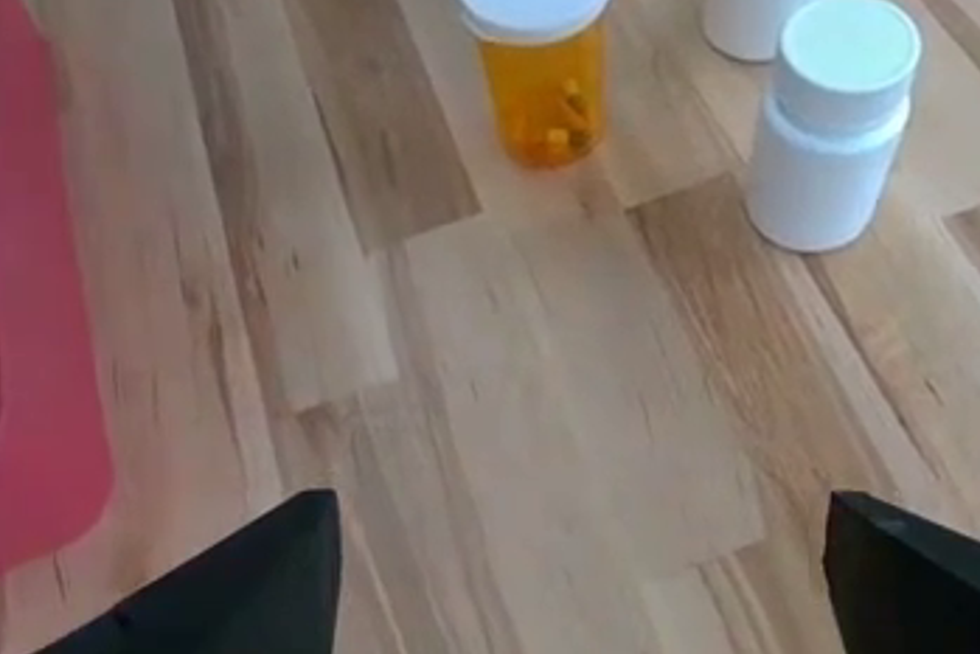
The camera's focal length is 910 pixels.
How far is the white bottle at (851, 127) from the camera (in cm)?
24.4
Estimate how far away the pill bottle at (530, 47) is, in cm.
27.2
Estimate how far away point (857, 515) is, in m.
0.099
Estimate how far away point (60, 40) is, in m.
0.380
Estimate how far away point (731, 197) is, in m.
0.302
